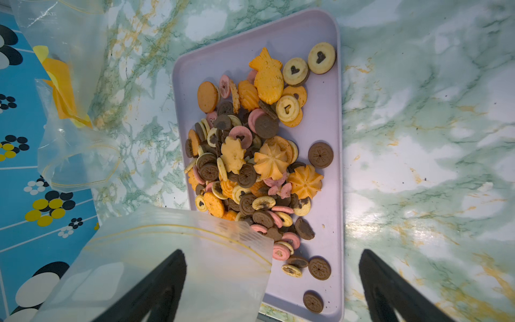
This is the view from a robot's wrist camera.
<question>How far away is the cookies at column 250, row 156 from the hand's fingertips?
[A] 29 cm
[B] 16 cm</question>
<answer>B</answer>
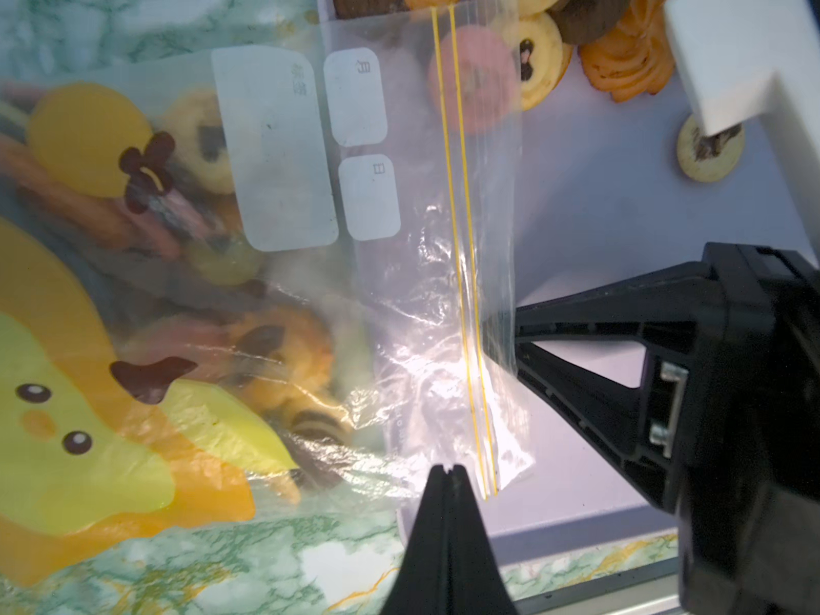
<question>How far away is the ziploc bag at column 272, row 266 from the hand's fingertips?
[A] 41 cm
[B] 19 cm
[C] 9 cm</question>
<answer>C</answer>
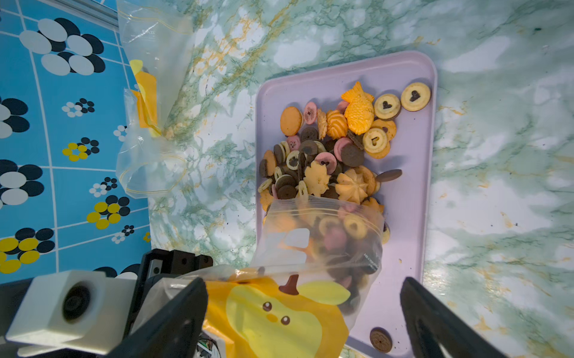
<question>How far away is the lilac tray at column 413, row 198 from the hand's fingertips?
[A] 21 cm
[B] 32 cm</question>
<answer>A</answer>
